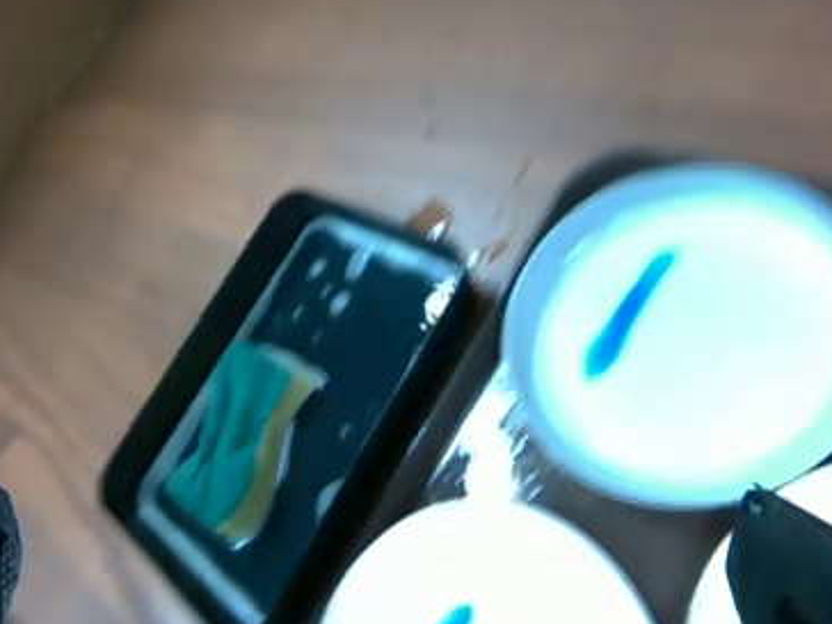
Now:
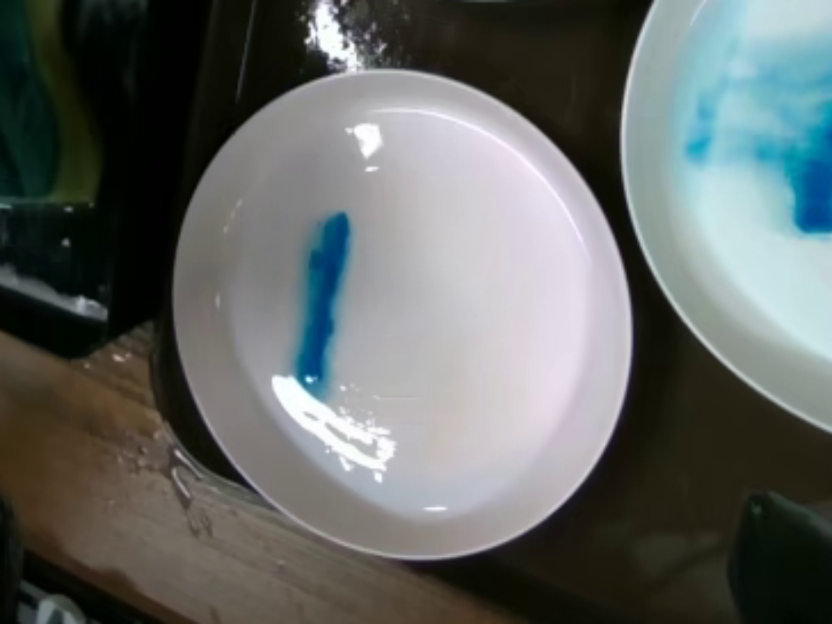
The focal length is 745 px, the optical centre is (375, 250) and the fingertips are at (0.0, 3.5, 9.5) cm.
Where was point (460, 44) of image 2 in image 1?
[590, 509]
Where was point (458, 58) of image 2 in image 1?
[586, 521]
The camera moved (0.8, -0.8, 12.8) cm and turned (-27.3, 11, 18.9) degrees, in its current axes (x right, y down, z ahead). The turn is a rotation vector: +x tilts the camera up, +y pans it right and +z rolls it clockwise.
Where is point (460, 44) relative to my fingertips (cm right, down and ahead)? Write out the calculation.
Same point in image 1: (590, 509)
Lens distortion: too large to triangulate
Depth by eye ≈ 27.6 cm
Right of the camera = (x - centre x) · depth / focal length = (460 - 375) · 27.6 / 745 = 3.1 cm
Down from the camera = (y - centre y) · depth / focal length = (44 - 250) · 27.6 / 745 = -7.6 cm
Offset = (right, down, depth) - fingertips = (3.1, -7.6, 27.6) - (0.0, 3.5, 9.5) = (3.1, -11.1, 18.1) cm
Would the fingertips close on that exact spot? no
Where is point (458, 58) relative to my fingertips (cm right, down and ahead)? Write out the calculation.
Same point in image 1: (586, 521)
Lens distortion: too large to triangulate
Depth by eye ≈ 27.7 cm
Right of the camera = (x - centre x) · depth / focal length = (458 - 375) · 27.7 / 745 = 3.1 cm
Down from the camera = (y - centre y) · depth / focal length = (58 - 250) · 27.7 / 745 = -7.1 cm
Offset = (right, down, depth) - fingertips = (3.1, -7.1, 27.7) - (0.0, 3.5, 9.5) = (3.1, -10.6, 18.2) cm
Would the fingertips close on that exact spot? no
